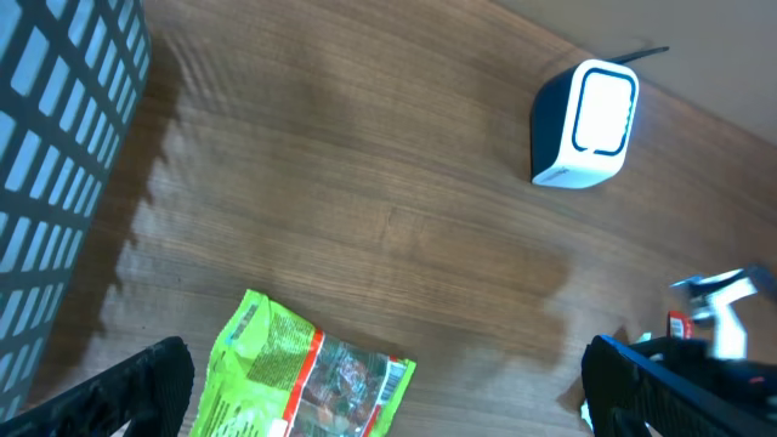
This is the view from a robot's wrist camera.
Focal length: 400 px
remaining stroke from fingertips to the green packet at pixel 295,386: 15.5 cm
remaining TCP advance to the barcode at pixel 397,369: 19.1 cm
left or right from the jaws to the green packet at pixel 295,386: left
